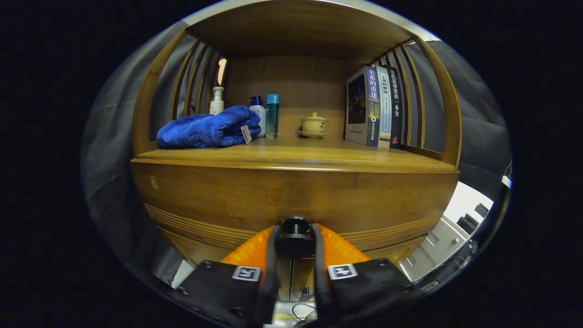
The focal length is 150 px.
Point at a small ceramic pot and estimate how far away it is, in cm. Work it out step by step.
Pixel: (314, 122)
Edges: (301, 122), (327, 122)
Apparent size = 327 − 301 = 26 px
Physical size ≈ 7.4 cm
Distance from the camera = focal length × physical size / apparent size = 150 × 7.4 / 26 = 42.7 cm
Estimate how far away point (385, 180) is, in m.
0.139
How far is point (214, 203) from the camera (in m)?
0.148
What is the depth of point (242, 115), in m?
0.250
